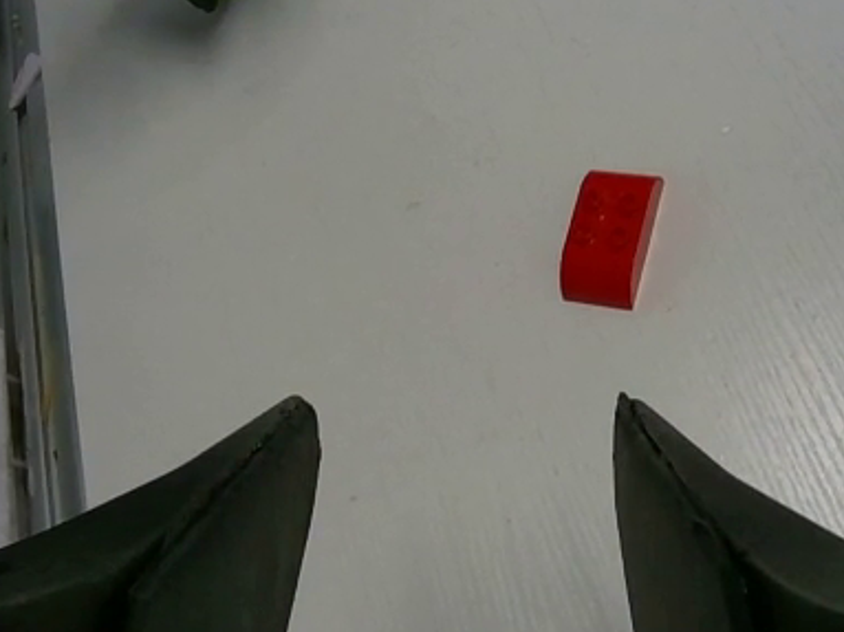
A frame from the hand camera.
Tell me how far the end effector's fingertips are from the red lego seen at <615, 212>.
a. 236 millimeters b. 111 millimeters
a. 236 millimeters
